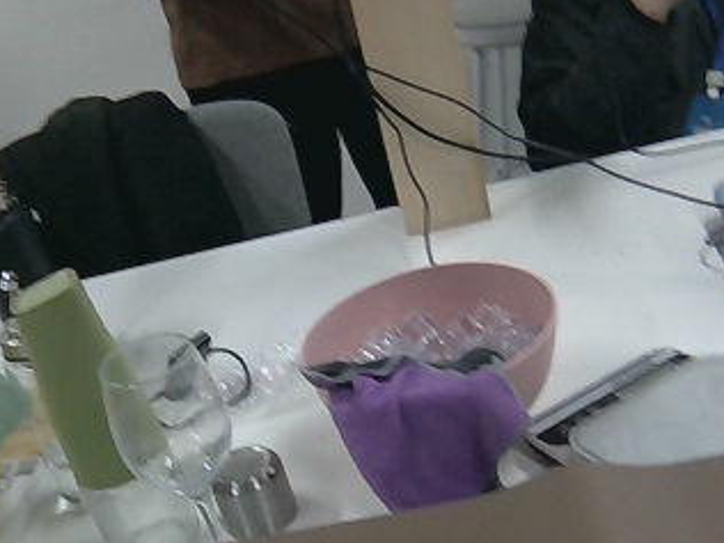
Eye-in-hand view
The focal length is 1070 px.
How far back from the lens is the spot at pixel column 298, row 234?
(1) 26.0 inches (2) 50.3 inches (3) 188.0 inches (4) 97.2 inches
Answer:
(2) 50.3 inches
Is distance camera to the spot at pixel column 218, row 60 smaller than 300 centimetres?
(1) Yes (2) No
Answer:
(1) Yes
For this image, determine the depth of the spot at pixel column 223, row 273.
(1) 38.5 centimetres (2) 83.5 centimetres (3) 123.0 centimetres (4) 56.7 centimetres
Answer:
(3) 123.0 centimetres
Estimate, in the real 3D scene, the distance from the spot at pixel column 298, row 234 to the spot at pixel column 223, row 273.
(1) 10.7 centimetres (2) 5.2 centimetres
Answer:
(1) 10.7 centimetres
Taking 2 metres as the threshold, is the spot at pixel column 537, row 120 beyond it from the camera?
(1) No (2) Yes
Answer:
(1) No
